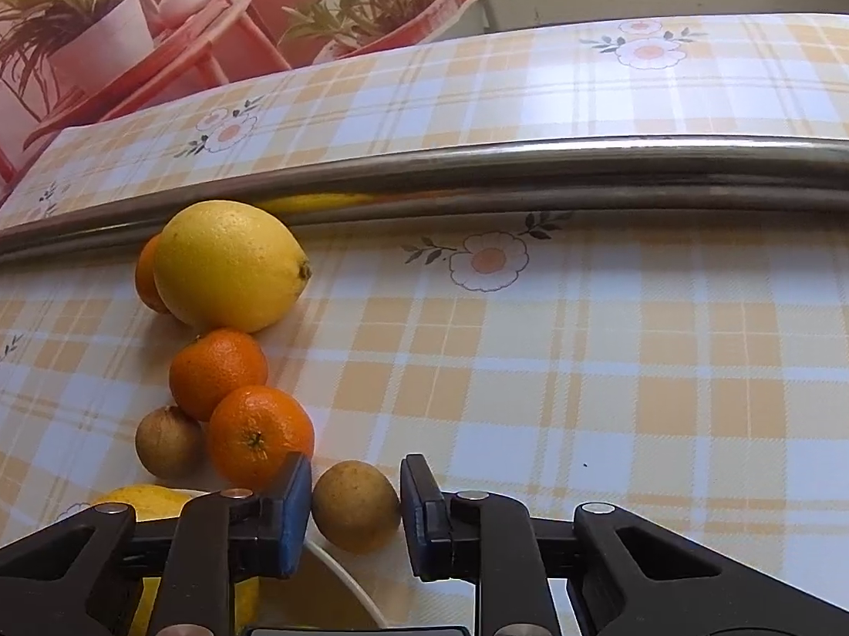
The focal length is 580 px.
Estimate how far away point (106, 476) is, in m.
0.231
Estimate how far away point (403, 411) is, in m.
0.194
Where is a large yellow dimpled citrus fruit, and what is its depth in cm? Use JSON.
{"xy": [229, 264], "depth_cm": 20.9}
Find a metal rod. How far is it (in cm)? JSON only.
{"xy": [722, 170], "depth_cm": 16.7}
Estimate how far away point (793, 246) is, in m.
0.160
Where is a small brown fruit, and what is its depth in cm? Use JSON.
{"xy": [353, 497], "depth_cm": 13.4}
